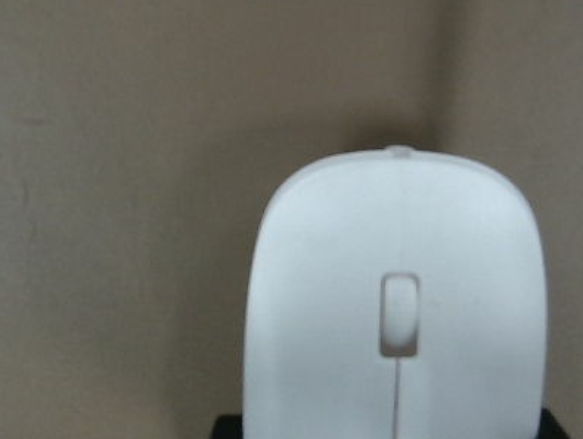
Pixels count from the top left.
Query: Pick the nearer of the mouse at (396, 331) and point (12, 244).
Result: the mouse at (396, 331)
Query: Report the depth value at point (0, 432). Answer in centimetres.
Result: approx. 17.8 centimeters
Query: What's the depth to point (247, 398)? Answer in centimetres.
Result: approx. 13.7 centimeters
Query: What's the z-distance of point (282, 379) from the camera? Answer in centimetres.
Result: approx. 13.5 centimeters
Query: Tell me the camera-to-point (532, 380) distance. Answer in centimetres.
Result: approx. 13.3 centimeters
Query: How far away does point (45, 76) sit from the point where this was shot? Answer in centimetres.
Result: approx. 14.4 centimeters
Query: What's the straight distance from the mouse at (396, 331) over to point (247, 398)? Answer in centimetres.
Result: approx. 3.2 centimeters
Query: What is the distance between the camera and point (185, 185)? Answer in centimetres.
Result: approx. 15.2 centimeters
